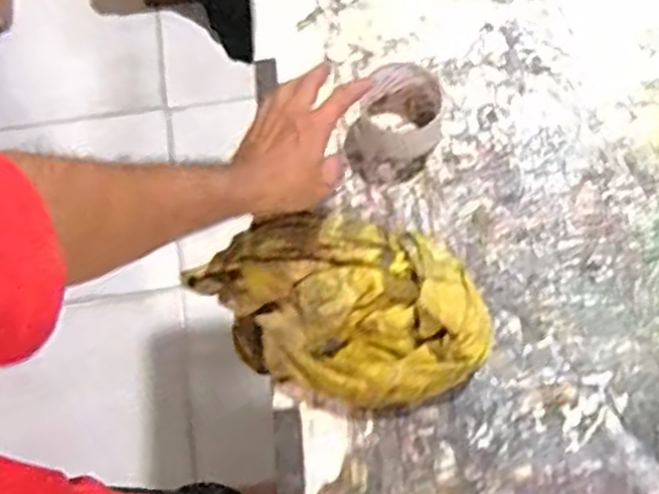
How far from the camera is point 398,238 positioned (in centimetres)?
69.8

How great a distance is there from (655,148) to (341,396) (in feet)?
1.335

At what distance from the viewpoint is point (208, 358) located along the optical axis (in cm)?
145.4

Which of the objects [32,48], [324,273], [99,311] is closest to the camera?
[324,273]

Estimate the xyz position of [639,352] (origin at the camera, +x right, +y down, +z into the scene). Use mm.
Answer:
(286, 97, 669)

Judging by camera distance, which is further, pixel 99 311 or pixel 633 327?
pixel 99 311

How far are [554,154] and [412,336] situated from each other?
9.68 inches

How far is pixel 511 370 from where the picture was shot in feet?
2.206

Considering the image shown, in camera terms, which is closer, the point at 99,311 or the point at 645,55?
the point at 645,55

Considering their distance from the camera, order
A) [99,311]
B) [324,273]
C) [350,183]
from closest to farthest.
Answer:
[324,273]
[350,183]
[99,311]

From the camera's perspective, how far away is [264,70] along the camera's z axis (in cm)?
81.9

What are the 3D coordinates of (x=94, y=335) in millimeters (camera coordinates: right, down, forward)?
(-442, 168, 1479)

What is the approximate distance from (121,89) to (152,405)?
28.74 inches

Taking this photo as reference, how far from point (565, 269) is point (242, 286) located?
0.308 metres

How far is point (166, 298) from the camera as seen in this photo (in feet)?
4.980

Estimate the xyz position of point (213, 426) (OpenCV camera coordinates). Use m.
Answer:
(-0.211, 0.334, 1.427)

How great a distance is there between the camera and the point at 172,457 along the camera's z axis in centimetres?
141.6

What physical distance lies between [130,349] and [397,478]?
0.925 meters

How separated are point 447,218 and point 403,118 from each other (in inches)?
4.63

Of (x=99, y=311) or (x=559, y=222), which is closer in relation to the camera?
(x=559, y=222)

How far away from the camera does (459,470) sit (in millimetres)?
648

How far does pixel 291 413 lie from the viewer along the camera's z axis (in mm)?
678

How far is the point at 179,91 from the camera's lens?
1694 millimetres
